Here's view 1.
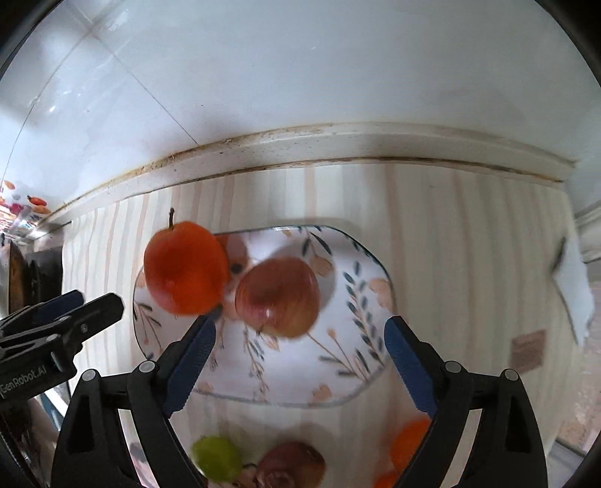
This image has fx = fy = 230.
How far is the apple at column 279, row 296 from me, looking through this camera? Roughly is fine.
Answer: Approx. 16cm.
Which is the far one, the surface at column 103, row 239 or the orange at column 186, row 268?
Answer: The surface at column 103, row 239.
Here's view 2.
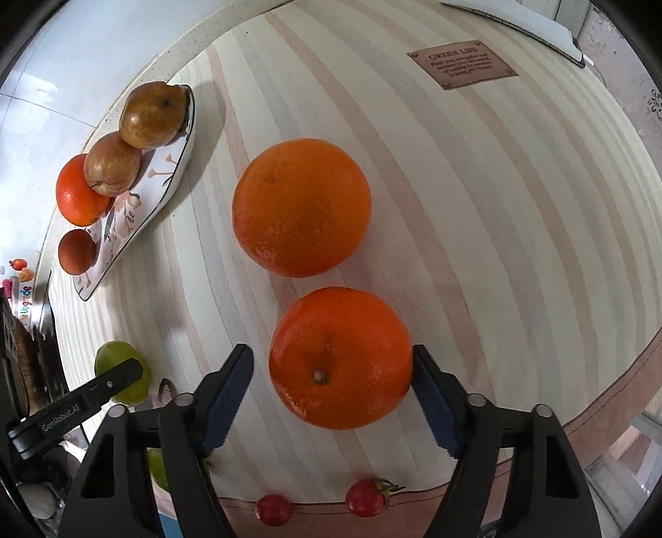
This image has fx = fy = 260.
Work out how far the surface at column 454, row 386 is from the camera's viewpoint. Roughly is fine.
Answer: Approx. 8cm.
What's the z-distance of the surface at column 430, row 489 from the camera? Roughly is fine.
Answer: Approx. 11cm.
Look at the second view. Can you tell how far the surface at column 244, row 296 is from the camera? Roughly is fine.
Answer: Approx. 15cm.
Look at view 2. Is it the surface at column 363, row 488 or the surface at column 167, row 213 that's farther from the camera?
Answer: The surface at column 167, row 213.
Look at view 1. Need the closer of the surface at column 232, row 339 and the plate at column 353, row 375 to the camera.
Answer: The plate at column 353, row 375.
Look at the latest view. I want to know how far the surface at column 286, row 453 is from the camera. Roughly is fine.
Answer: Approx. 14cm.
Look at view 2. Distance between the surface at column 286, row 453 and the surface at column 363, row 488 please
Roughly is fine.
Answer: Approx. 6cm.
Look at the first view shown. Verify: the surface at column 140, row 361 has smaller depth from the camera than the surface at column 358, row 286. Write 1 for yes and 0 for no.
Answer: 0
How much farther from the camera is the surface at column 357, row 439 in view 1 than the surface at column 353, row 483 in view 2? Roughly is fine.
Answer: 5cm.
